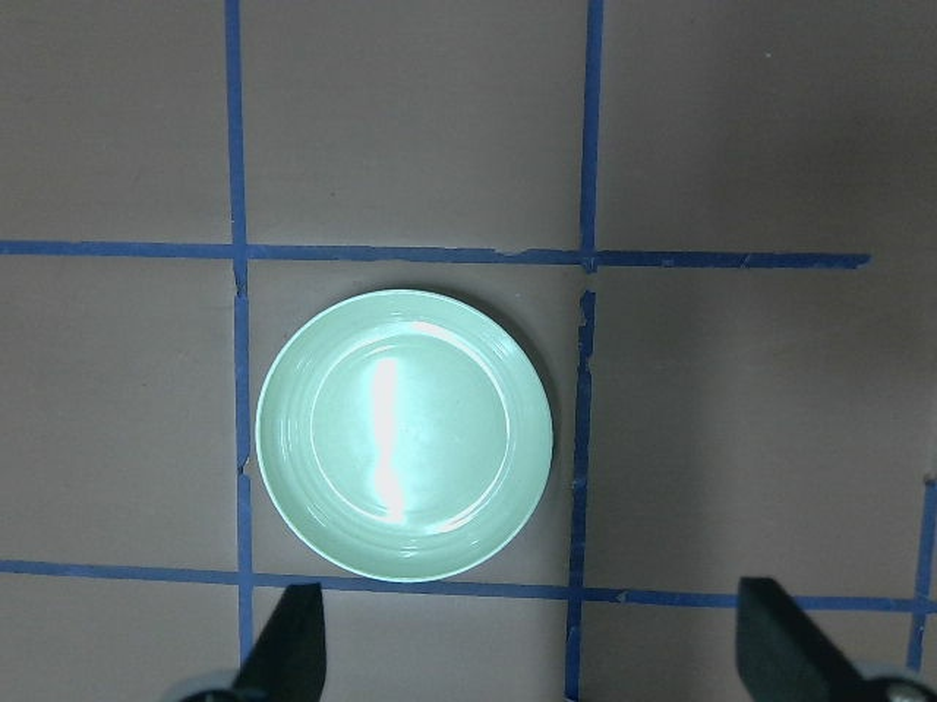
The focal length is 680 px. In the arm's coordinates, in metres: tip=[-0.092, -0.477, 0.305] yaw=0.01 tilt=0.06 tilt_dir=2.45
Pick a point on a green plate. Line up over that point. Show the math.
Green plate: pixel (406, 430)
Where the gripper would land: (514, 402)
Offset right in the image ≈ -0.077 m
Offset up in the image ≈ -0.020 m
Image right, in the arm's axes = (cos(yaw), sin(yaw)) = (cos(0.01), sin(0.01)) = (1.000, 0.010)
Image up, in the arm's axes = (-sin(yaw), cos(yaw)) = (-0.010, 1.000)
Move = offset right · image right + offset up · image up = -0.077 · (1.000, 0.010) + (-0.020) · (-0.010, 1.000) = (-0.077, -0.021) m
New position = tip + move = (-0.092, -0.477) + (-0.077, -0.021) = (-0.169, -0.498) m
Distance to move = √((-0.077)² + (-0.021)²) = 0.080 m
Lined up before moving (within 0.02 m)? 0.080 ≥ 0.02, so no
